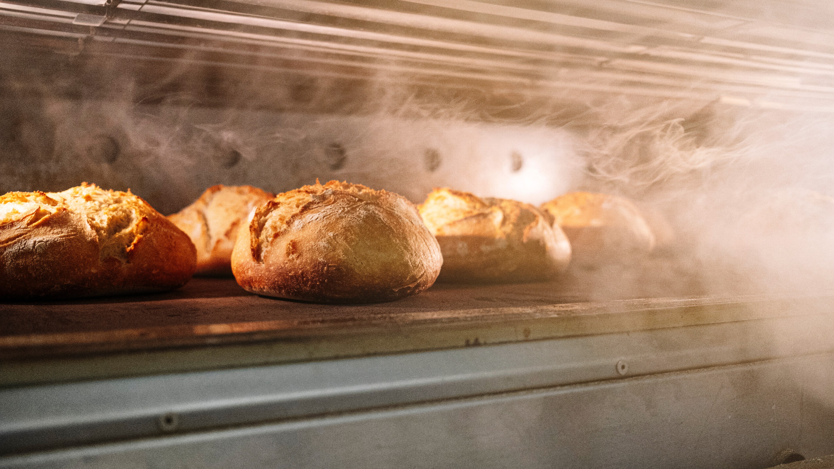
**What's the depth to the golden brown bread roll located at (337, 246), in mm?**
roughly 545 mm

**How far does the spot at pixel (312, 369) lie from the point of view of this shot, in mm?**
roughly 393 mm

**Estimate how far the spot at pixel (312, 369) lies from the golden brown bread roll located at (337, 246) in the physical scene. (Unit: mm)**
roughly 171 mm

**the spot at pixel (801, 326) vs the spot at pixel (357, 353), which is further away**
the spot at pixel (801, 326)

